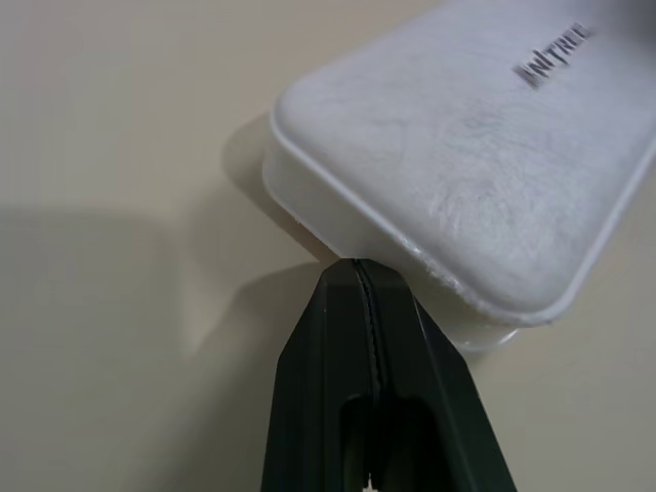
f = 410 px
Could you estimate how far pixel (x=538, y=224) is from the camera?
[A] 3.4 cm
[B] 8.7 cm
[C] 5.5 cm
Answer:
[B] 8.7 cm
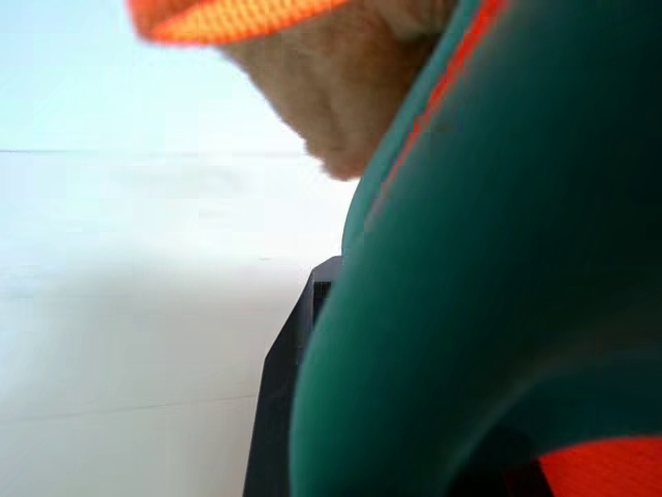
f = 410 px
Could you estimate how far pixel (x=571, y=252) is from the camera?
[A] 7.1 cm
[B] 4.8 cm
Answer:
[B] 4.8 cm
